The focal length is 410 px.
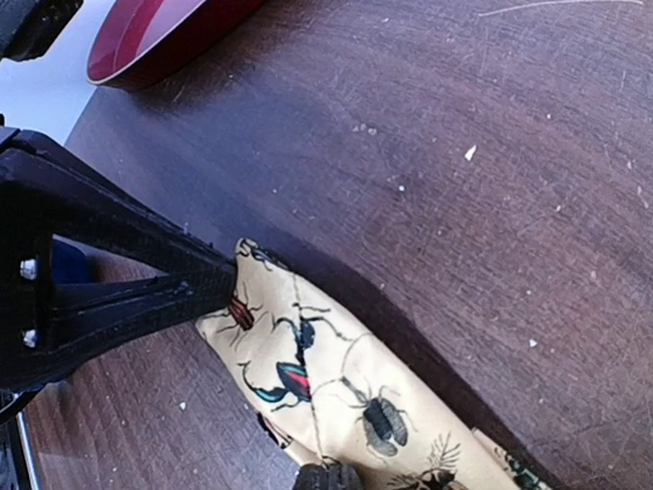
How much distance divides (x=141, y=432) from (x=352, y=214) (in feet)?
0.398

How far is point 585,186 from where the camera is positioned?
0.084 metres

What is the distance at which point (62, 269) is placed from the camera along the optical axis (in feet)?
0.610

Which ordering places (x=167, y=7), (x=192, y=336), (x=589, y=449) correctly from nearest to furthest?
(x=589, y=449)
(x=192, y=336)
(x=167, y=7)

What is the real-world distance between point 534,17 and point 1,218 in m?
0.155

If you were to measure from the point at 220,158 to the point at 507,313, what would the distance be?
0.420 feet

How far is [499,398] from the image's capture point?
8.2 centimetres

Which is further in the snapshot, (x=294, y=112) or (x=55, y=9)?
(x=294, y=112)

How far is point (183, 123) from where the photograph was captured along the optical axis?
0.198 meters

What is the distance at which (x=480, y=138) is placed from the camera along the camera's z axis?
10.4 centimetres

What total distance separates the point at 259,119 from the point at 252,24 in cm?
7.4

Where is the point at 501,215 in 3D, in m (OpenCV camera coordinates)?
(0.043, -0.007, 0.095)

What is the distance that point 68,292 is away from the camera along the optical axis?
11.4 cm

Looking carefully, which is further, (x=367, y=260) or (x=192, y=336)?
(x=192, y=336)

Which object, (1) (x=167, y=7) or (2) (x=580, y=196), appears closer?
(2) (x=580, y=196)

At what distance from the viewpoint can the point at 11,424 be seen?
0.231m

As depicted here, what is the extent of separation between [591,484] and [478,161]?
0.083m

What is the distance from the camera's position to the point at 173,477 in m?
0.128

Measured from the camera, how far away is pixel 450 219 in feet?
0.336

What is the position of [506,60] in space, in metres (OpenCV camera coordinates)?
(0.053, -0.055, 0.106)

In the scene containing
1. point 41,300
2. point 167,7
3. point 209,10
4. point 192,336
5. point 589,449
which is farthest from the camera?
point 167,7

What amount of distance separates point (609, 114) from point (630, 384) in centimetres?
6.5

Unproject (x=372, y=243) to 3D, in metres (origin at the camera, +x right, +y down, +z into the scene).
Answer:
(0.013, 0.000, 0.113)
